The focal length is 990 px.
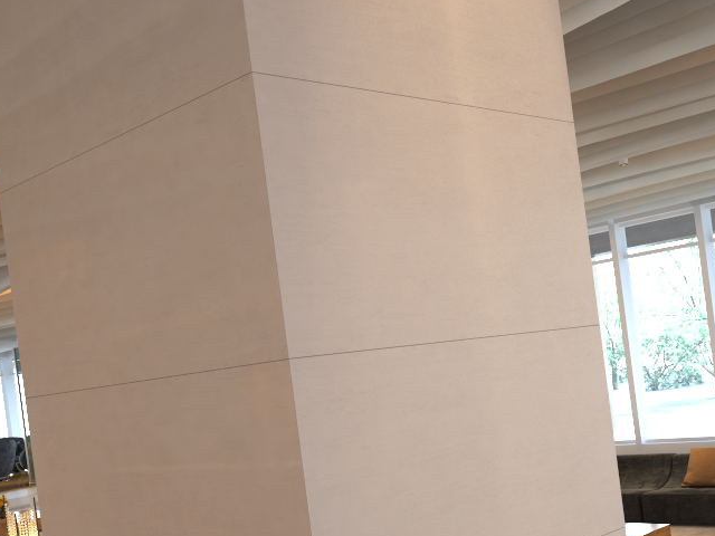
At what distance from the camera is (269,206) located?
217cm

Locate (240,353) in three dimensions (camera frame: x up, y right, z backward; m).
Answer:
(-0.19, -0.27, -2.26)

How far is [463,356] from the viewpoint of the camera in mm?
2541

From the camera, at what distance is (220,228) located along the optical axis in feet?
7.53

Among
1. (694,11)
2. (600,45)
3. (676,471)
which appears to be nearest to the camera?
(694,11)

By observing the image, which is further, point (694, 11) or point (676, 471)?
point (676, 471)

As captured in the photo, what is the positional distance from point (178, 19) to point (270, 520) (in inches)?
46.4

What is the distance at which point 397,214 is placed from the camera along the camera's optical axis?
2452 millimetres

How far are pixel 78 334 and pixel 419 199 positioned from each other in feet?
3.37

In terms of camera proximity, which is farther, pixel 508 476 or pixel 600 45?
pixel 600 45

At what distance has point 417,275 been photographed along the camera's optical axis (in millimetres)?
2468

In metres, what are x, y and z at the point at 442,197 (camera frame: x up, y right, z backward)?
(0.18, 0.22, -2.58)

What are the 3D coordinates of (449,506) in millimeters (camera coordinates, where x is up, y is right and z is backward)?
(-592, 229, -2416)

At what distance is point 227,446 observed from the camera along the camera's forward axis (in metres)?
2.30

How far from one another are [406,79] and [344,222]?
0.46 meters

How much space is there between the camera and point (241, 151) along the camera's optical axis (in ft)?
7.33

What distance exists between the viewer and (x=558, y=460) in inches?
109

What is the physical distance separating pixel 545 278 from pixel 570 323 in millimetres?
167

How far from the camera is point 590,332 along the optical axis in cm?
297

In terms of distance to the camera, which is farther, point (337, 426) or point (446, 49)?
point (446, 49)

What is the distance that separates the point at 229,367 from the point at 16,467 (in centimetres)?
2710

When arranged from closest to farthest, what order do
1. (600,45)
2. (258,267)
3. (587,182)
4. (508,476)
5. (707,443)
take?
(258,267) → (508,476) → (600,45) → (587,182) → (707,443)

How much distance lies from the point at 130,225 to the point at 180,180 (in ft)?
0.82
